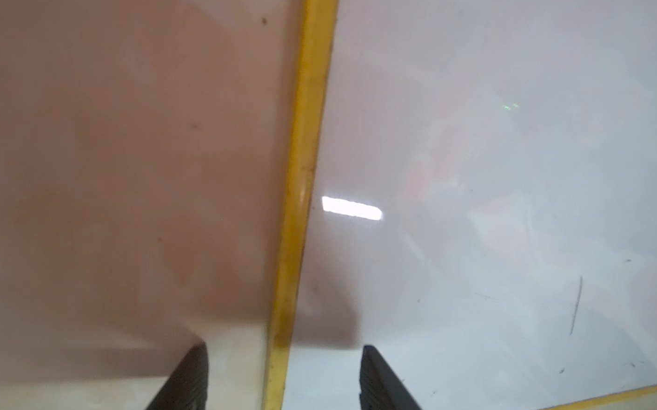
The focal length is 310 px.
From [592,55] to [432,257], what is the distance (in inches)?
2.44

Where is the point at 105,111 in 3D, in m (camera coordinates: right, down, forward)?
(-0.043, -0.017, 0.054)

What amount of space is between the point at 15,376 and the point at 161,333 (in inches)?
1.53

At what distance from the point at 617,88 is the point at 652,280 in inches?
3.88

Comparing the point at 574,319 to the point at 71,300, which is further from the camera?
the point at 574,319

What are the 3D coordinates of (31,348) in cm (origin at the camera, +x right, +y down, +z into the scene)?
(-7.6, 3.5, 7.3)

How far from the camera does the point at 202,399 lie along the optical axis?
8.8 cm

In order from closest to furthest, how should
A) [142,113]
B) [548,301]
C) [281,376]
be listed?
1. [142,113]
2. [281,376]
3. [548,301]

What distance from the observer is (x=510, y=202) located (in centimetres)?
10.1

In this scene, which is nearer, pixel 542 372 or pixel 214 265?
pixel 214 265

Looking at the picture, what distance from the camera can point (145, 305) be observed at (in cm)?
7.8

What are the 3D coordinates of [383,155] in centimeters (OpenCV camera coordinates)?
(1.3, -1.2, 7.9)

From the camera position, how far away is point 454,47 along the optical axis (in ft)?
0.232

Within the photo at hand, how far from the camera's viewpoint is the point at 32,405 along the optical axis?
8.1 centimetres

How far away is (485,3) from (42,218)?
0.103 m

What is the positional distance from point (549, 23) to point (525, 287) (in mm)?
85

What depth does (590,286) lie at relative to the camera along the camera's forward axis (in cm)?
13.8

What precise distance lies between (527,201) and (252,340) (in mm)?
91

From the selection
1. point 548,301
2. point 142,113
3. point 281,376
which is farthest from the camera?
point 548,301

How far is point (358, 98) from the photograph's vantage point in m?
0.069

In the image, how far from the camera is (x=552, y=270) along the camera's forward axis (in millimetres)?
125

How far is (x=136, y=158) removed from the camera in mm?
60

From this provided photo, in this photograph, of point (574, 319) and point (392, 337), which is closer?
point (392, 337)
